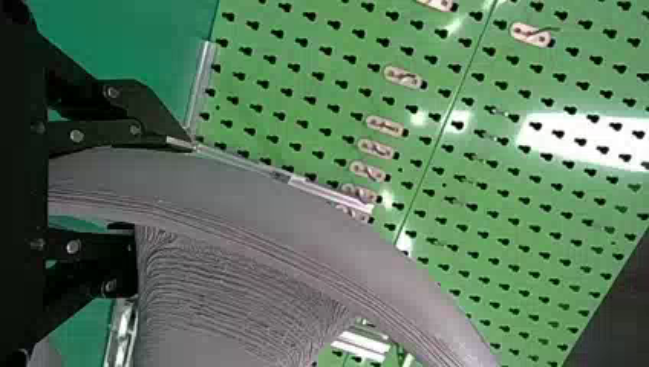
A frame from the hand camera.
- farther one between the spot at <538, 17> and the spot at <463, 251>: spot at <463, 251>
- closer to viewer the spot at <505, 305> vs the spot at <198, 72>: spot at <198, 72>
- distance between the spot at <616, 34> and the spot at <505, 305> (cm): 59.3
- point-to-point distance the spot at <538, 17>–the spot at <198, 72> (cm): 65.8
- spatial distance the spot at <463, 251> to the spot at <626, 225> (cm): 34.8
